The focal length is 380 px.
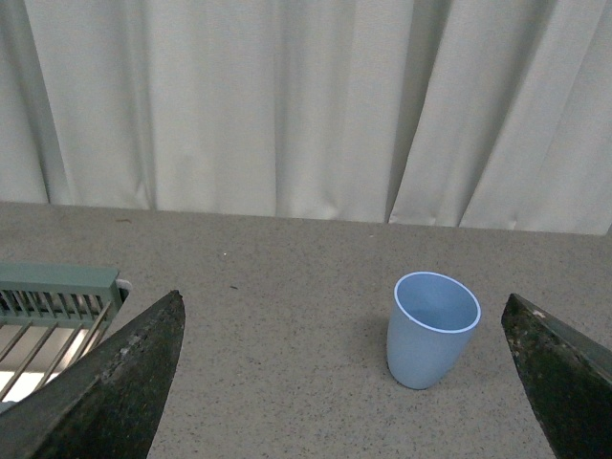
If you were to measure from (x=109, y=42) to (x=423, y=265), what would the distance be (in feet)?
1.801

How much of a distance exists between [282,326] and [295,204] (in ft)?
0.862

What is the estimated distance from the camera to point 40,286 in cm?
48.4

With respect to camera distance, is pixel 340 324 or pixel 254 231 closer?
pixel 340 324

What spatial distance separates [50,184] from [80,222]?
10.7 centimetres

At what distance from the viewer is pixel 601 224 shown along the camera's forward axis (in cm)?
66.6

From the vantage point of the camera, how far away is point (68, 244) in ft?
1.869

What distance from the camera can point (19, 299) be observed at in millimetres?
498

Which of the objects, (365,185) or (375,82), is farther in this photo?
(365,185)

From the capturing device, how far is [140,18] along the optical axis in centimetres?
51.2

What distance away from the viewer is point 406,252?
59.9cm

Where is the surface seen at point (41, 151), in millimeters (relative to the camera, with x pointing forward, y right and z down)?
(626, -436, -139)

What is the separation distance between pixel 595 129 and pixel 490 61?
0.671 feet

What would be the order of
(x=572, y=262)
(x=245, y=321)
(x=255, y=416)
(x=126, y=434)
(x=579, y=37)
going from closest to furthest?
(x=126, y=434) < (x=255, y=416) < (x=245, y=321) < (x=579, y=37) < (x=572, y=262)

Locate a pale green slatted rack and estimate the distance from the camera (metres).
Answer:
(53, 306), 0.511 metres

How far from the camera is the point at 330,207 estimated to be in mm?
660

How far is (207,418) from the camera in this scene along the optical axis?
0.356 m

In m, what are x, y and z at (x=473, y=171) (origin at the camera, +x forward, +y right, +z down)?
(0.627, 0.278, -0.105)
